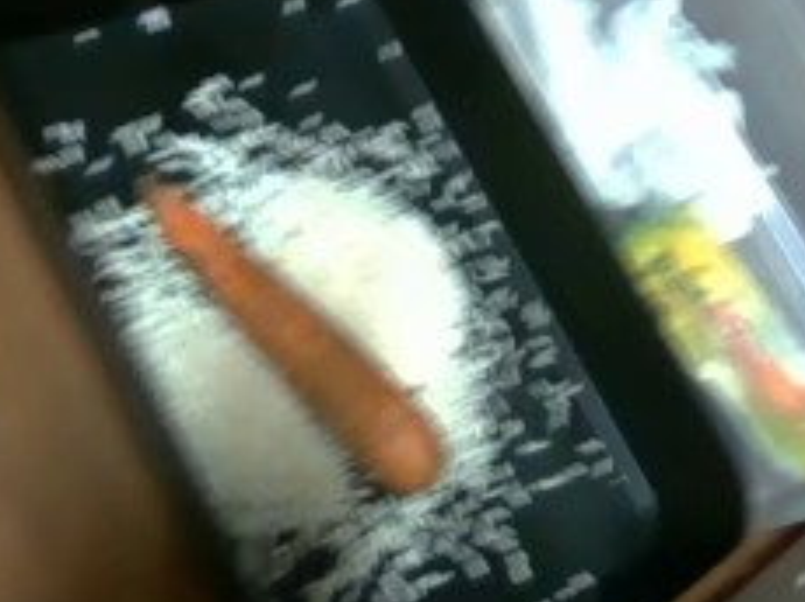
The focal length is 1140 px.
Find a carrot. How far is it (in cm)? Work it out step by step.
Pixel: (351, 397)
Edges: (153, 183), (430, 480)
Apparent span = √((430 − 153)² + (480 − 183)²) = 406 px
Real span ≈ 12.9 cm
Distance = focal length × real span ÷ apparent span = 1140 × 12.9 ÷ 406 = 36.2 cm
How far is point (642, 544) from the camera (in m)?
0.415
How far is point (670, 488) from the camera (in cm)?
42.0
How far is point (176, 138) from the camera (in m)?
0.382
